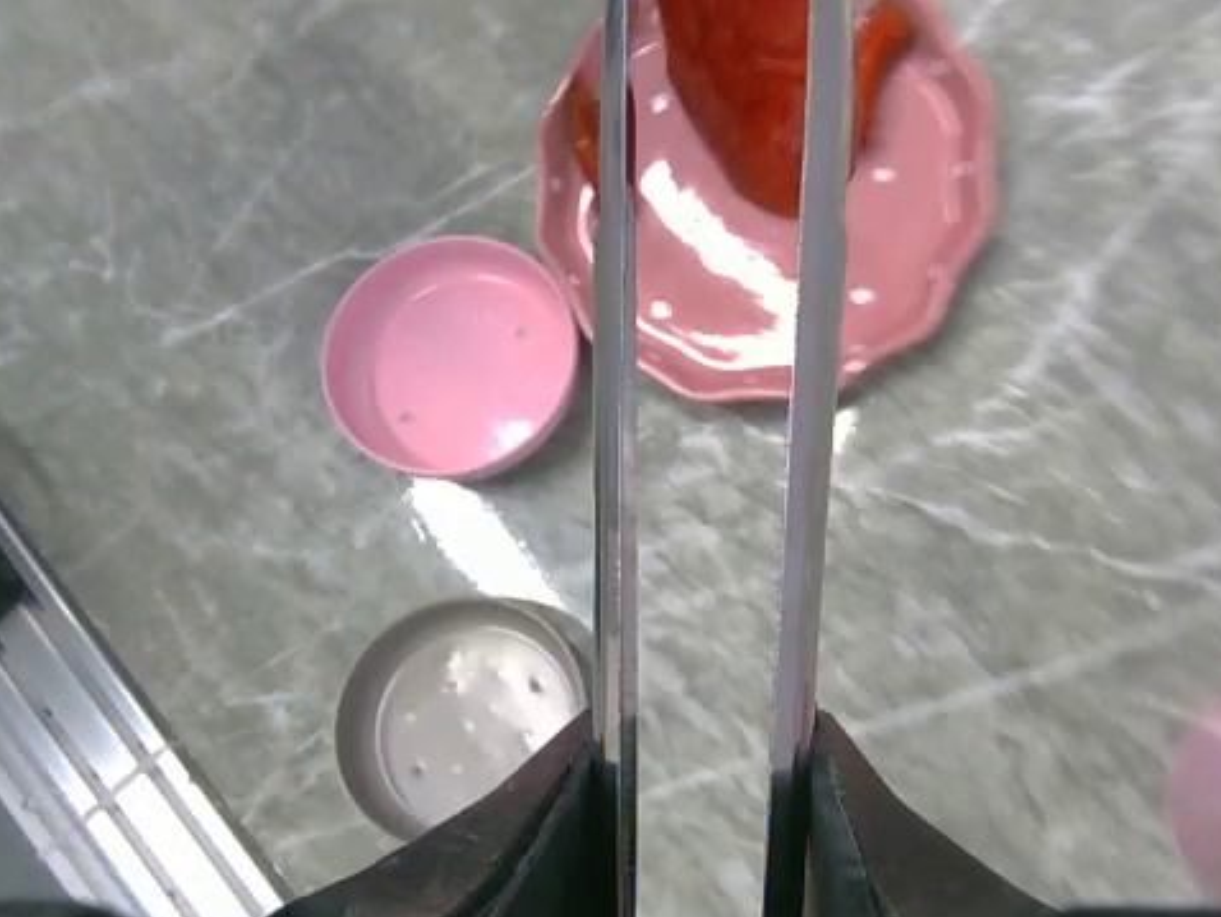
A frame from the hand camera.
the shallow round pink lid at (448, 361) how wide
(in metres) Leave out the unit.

0.110

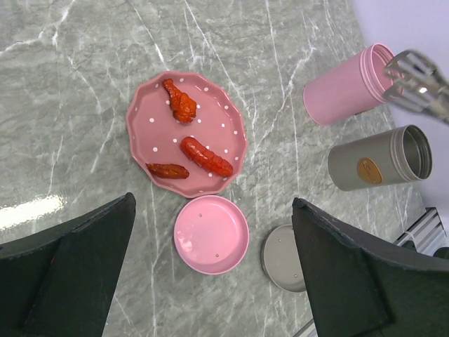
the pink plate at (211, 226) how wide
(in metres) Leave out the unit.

0.110

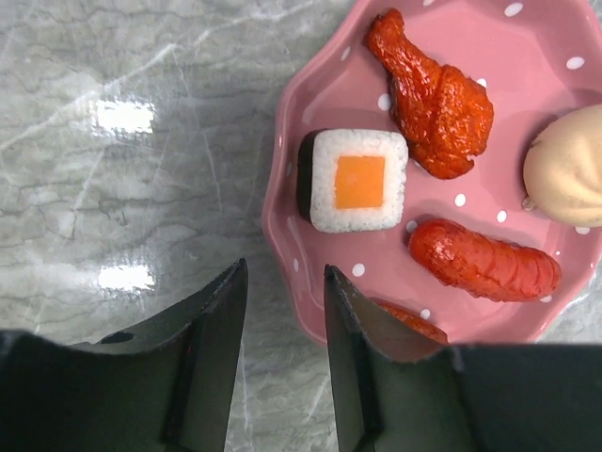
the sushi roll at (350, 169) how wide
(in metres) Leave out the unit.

0.044

